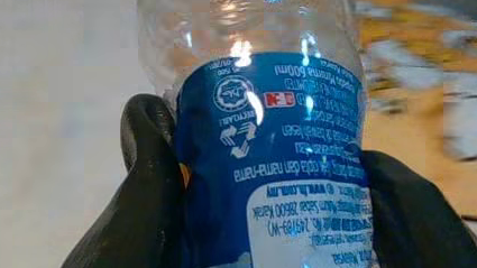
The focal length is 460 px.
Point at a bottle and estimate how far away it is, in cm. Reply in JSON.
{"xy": [248, 36], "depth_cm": 9.2}
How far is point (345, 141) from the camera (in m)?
0.084
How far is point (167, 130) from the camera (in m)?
0.095
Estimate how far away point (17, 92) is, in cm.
60.7
